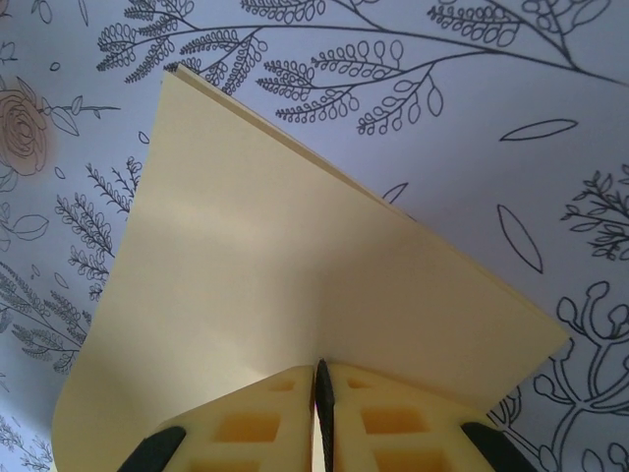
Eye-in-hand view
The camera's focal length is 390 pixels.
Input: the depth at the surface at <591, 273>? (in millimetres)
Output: 65 millimetres
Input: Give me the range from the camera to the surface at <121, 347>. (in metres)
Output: 0.122 metres
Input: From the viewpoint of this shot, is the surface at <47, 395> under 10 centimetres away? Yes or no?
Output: No
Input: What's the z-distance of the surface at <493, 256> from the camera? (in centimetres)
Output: 7.1 centimetres
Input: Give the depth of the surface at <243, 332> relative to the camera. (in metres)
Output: 0.099 metres
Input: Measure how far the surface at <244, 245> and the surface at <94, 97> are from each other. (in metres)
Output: 0.058 metres
